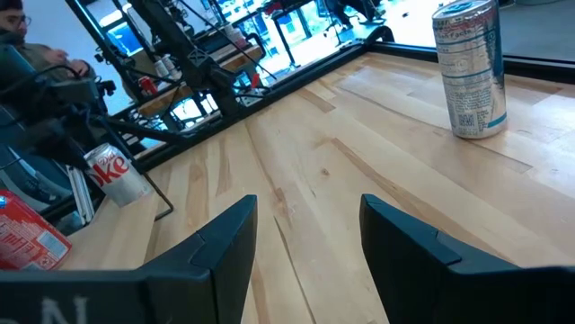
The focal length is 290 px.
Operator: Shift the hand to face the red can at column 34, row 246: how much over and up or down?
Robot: 329 millimetres left and 171 millimetres down
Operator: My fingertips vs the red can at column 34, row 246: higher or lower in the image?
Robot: higher
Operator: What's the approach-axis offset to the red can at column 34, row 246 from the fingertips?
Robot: roughly 206 millimetres
